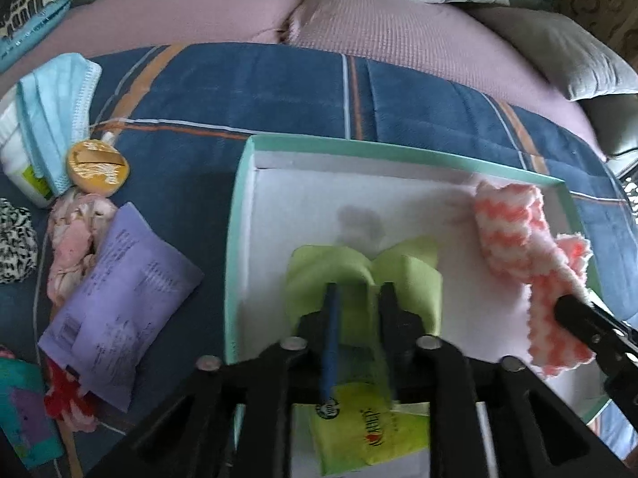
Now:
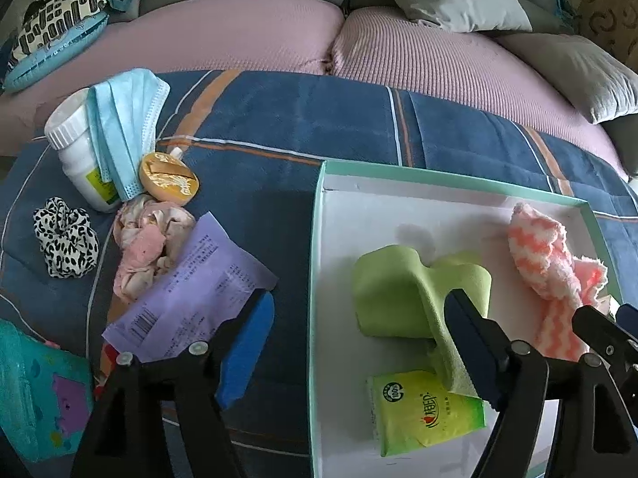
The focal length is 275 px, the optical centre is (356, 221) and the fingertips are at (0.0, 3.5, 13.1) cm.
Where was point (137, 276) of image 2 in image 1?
[67, 277]
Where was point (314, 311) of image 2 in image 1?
[234, 311]
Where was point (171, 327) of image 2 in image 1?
[95, 333]
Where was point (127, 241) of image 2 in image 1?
[57, 240]
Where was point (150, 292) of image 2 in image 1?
[72, 296]
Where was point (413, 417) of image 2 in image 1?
[354, 436]
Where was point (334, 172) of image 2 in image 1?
[266, 148]
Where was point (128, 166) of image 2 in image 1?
[55, 159]
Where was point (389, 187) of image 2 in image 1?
[331, 163]
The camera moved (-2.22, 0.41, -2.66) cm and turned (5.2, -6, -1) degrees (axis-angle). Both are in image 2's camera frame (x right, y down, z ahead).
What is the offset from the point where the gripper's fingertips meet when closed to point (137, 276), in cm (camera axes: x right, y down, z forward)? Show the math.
Same point in image 1: (67, 277)
Lens distortion: too large to triangulate
Depth: about 13.0 cm
Right of the camera: about -13.8 cm
Down from the camera: about 3.5 cm
Offset = (right, down, depth) - fingertips = (-13.8, 3.5, 13.0) - (0.0, 3.5, 13.1) = (-13.8, 0.0, -0.1) cm
Between the fingers? no
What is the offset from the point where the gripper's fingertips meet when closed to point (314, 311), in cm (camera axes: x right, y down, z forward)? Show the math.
Same point in image 1: (234, 311)
Lens distortion: too large to triangulate
Depth: about 13.5 cm
Right of the camera: about -2.2 cm
Down from the camera: about 4.7 cm
Offset = (right, down, depth) - fingertips = (-2.2, 4.7, 13.5) - (0.0, 3.5, 13.1) = (-2.2, 1.2, 0.4) cm
Between the fingers? maybe
